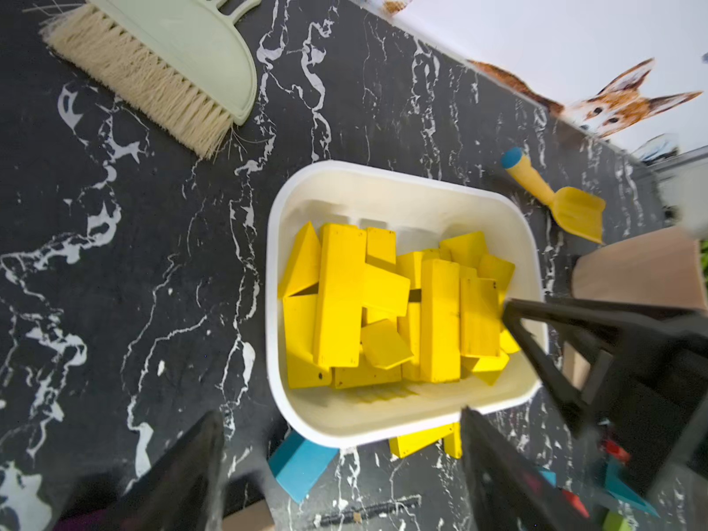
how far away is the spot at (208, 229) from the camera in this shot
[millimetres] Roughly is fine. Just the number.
213
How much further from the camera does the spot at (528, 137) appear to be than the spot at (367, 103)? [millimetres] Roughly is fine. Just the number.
119
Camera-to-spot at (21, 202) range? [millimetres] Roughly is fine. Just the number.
168
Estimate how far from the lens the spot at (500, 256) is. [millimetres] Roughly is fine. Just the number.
280
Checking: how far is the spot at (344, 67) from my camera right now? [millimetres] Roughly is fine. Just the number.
289
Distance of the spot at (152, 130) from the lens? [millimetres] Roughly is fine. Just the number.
204
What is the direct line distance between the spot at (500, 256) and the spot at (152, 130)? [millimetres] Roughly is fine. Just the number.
299
